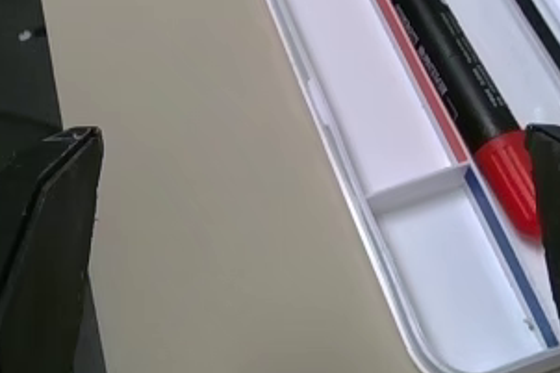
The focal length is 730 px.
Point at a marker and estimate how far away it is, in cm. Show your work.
Pixel: (481, 115)
Endpoints: (441, 97), (486, 74)
Apparent size = sqrt((486 - 441)**2 + (97 - 74)**2) = 51 px
Actual size ~ 1.6 cm
Distance from the camera = focal length * actual size / apparent size = 730 * 1.6 / 51 = 22.9 cm
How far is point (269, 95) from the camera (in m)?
0.264
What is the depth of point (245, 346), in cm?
22.0
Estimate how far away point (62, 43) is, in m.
0.284
